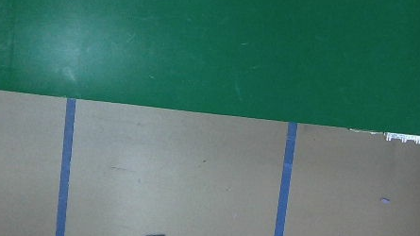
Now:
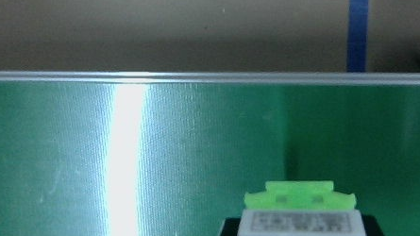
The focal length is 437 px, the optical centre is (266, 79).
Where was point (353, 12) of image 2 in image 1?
out of view
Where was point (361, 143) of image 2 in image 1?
out of view
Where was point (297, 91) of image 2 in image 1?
out of view
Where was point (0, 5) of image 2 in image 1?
out of view
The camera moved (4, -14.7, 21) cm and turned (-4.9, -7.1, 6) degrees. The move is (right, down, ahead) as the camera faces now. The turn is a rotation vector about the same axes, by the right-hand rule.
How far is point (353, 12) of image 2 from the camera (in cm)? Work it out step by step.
Same point in image 1: out of view, so can't triangulate
Depth ≈ 22.7 cm
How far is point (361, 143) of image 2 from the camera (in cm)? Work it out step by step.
Same point in image 1: out of view, so can't triangulate
Depth ≈ 17.2 cm
